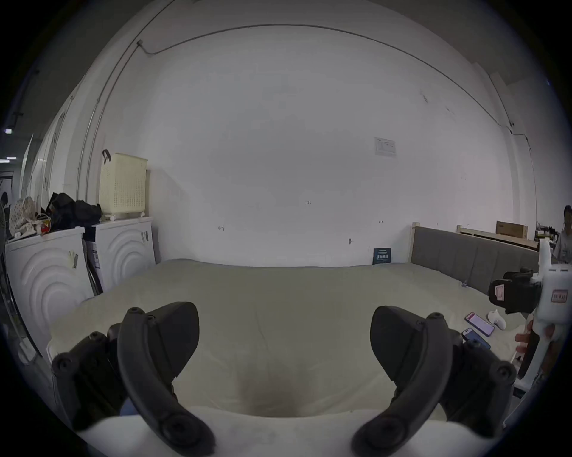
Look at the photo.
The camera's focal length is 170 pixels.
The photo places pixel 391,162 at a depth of 118.3cm.
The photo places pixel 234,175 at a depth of 116.6cm.
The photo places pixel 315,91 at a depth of 109.7cm.
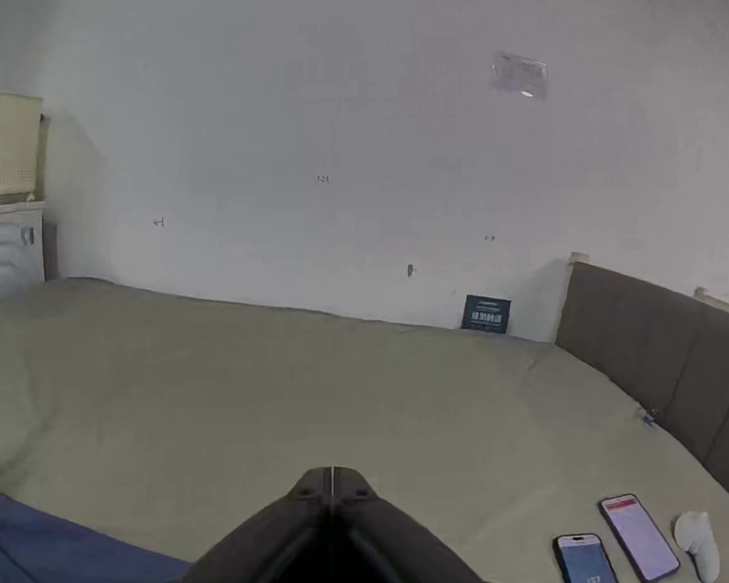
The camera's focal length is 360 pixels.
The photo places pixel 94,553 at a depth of 22.1cm.
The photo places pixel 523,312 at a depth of 127.8cm.
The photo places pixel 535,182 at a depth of 118.7cm.
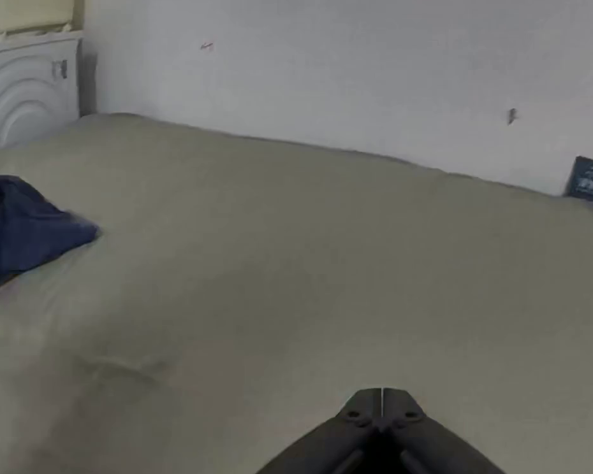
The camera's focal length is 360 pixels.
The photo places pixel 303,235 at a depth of 53.7cm.
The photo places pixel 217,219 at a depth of 56.8cm.
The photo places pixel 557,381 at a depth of 28.1cm.
